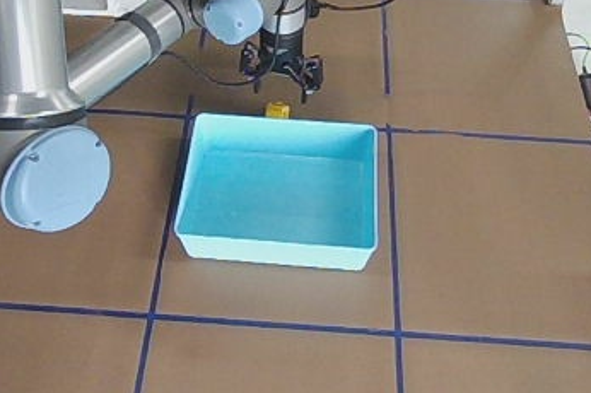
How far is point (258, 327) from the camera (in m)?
1.010
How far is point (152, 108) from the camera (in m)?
1.269
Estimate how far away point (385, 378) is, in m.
0.968
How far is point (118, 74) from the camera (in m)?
0.883
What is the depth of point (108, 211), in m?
1.129
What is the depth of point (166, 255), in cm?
108.7
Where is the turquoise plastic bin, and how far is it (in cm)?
(287, 192), 114.9 cm
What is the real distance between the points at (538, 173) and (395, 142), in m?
0.271
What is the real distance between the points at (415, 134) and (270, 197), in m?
0.318
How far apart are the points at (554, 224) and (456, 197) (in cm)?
17.2
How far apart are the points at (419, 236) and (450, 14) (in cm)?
57.1
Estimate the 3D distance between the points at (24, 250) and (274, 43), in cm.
55.7
